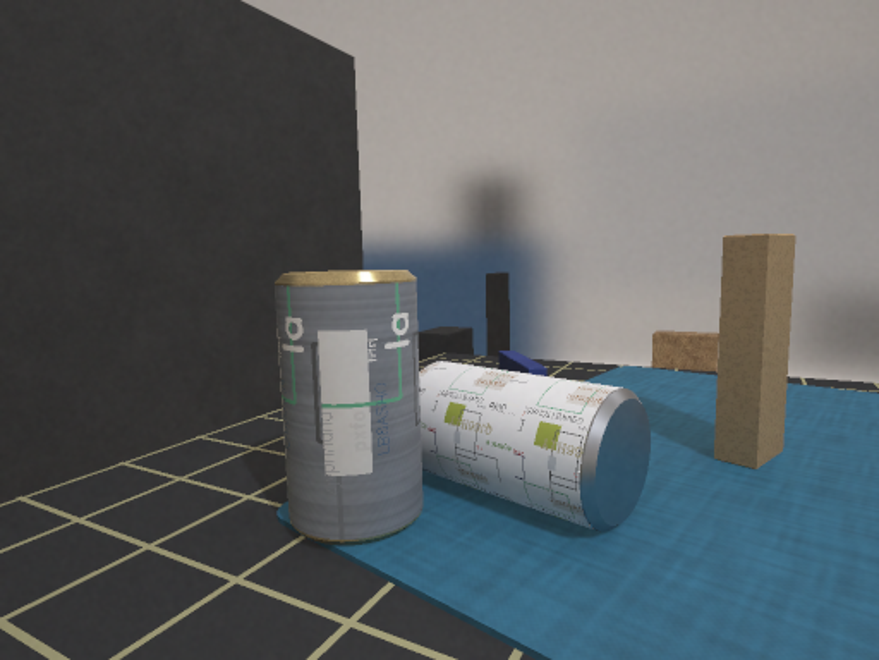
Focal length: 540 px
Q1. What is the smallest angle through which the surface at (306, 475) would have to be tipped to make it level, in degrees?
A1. about 90°

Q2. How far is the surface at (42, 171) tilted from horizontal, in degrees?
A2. about 90°

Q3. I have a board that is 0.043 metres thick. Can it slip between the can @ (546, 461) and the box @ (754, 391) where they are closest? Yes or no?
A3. yes

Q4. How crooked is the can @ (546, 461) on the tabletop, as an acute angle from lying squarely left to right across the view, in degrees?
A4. about 43°

